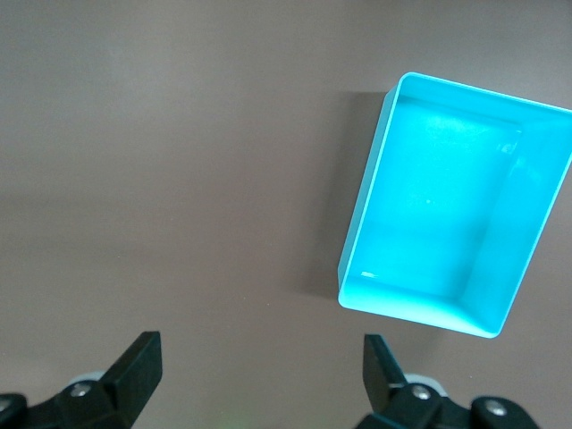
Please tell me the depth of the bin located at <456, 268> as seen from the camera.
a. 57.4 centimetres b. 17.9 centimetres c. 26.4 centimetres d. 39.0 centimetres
a
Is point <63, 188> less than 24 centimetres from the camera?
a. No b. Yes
a
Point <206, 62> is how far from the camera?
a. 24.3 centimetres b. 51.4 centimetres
b
